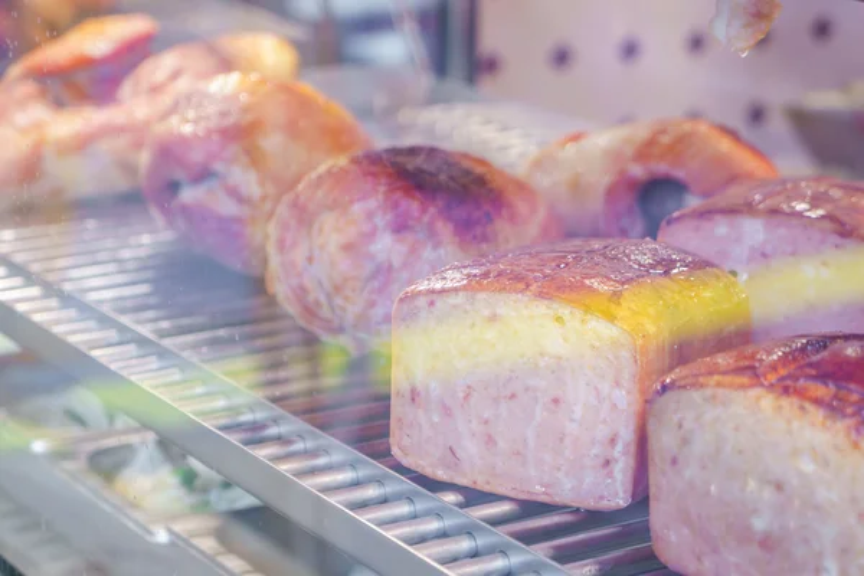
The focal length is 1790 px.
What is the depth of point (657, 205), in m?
1.001
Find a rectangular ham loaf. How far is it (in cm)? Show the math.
Position in the image: (552, 366)
Endpoints: (390, 432), (739, 288)
Apparent size = √((739 − 390)² + (432 − 288)²) = 378 px
Real size ≈ 16.0 cm
Distance = focal length × real size / apparent size = 1790 × 16.0 / 378 = 75.8 cm
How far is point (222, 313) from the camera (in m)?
0.985
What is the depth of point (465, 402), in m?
0.772
